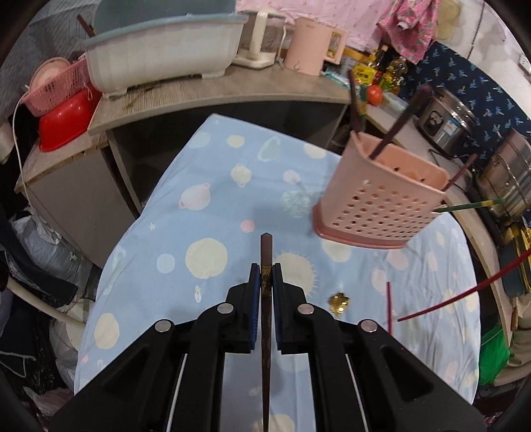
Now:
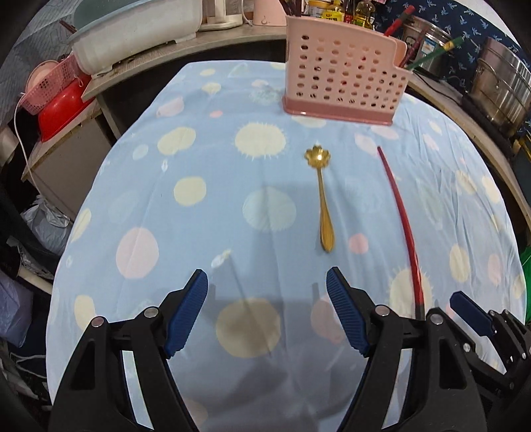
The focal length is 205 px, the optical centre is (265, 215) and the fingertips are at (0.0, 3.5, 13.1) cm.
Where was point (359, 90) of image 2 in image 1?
[390, 228]
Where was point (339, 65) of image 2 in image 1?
[384, 210]
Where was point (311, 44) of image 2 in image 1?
[369, 189]
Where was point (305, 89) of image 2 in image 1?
[344, 221]
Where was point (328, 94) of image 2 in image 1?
[361, 228]
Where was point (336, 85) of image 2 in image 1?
[372, 224]
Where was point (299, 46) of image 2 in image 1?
[357, 188]
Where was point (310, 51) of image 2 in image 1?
[365, 195]
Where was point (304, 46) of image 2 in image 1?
[361, 190]
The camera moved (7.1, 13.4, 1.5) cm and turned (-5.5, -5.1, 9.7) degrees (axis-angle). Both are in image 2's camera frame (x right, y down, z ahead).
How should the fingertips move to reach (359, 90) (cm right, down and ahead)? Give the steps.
Match in image 1: (390, 228)
Lens distortion: too large to triangulate
Estimated depth ≈ 22.2 cm
Right of the camera ≈ 12.9 cm
Down from the camera ≈ -17.2 cm
Offset = (right, down, depth) − fingertips = (12.9, -17.2, 22.2) − (0.0, 3.5, 13.1) = (12.9, -20.7, 9.1) cm
Is that point where the fingertips would close? no
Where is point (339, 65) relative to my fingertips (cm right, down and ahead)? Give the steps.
Match in image 1: (384, 210)
Lens distortion: too large to triangulate
Estimated depth ≈ 19.3 cm
Right of the camera ≈ 9.2 cm
Down from the camera ≈ -18.7 cm
Offset = (right, down, depth) − fingertips = (9.2, -18.7, 19.3) − (0.0, 3.5, 13.1) = (9.2, -22.2, 6.2) cm
Is that point where the fingertips would close? no
